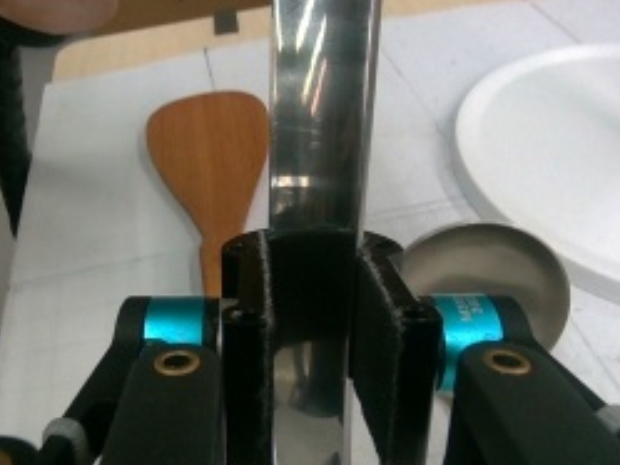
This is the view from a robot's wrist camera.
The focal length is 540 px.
Prompt: From the camera, how far is the surface at column 613, row 322? (in inches) Round it. Just the number.
Response: 9

Prompt: Work out whether the surface at column 11, row 386 or the surface at column 319, row 334 is the more distant one.
Response: surface at column 11, row 386

Prompt: Tell me the distance from the viewpoint to the surface at column 310, row 130. (in inches) Round it. Just the number.
Response: 4

Prompt: Which one is more distant from the lens: the surface at column 499, row 195 or the surface at column 357, row 145?
Response: surface at column 499, row 195

Prompt: depth of the surface at column 342, row 356
(in inches) Round it. Just the number.
Response: 4

Prompt: I'd like to know the distance between the surface at column 357, row 145 and the surface at column 613, row 322. (in inches) Round it. Just the number.
Response: 7

